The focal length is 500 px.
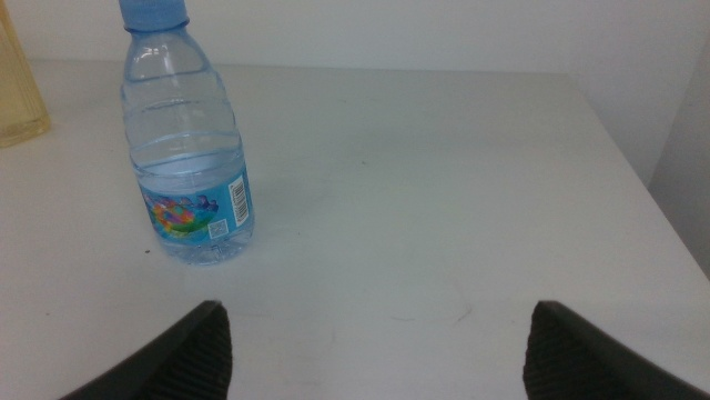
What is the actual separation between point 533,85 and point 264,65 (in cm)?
32.5

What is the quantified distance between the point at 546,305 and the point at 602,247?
27.4cm

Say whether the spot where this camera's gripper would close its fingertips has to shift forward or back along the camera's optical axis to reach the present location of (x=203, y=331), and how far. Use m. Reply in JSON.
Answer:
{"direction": "back", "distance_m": 0.020}

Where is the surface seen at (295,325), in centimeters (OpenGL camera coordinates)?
(-3.5, -7.4, -29.7)

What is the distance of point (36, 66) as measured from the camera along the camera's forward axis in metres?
0.615

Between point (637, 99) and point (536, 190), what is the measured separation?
0.318 m

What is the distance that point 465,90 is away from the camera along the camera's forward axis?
1.879 ft

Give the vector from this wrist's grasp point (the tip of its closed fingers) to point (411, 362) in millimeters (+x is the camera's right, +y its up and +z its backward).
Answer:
(24, -57, -156)

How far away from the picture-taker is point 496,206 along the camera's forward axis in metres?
0.393

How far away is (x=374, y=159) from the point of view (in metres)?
0.449

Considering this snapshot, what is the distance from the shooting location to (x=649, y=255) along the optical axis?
1.133ft

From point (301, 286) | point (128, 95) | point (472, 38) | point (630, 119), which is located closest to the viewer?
point (128, 95)

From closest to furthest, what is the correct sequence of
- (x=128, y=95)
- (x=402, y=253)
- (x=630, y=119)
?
1. (x=128, y=95)
2. (x=402, y=253)
3. (x=630, y=119)

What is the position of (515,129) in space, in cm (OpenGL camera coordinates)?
(15.9, 6.9, -49.8)

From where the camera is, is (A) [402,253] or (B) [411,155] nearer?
(A) [402,253]

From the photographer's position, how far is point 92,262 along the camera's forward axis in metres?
0.339

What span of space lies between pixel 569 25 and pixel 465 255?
37.4 cm

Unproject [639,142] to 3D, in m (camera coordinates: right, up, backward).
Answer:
(0.374, 0.075, -0.663)

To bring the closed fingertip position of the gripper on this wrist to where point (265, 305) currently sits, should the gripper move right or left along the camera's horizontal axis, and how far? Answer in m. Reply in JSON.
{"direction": "left", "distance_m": 0.061}

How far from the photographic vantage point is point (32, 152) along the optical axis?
17.82 inches

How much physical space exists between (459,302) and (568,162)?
0.207 metres

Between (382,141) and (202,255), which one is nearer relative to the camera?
(202,255)

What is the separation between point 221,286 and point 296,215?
0.279ft

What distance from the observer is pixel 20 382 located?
0.264 m

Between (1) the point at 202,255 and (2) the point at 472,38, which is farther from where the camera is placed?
(2) the point at 472,38

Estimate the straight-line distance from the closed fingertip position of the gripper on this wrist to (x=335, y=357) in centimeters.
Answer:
16.9

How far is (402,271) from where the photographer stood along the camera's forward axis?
33.3cm
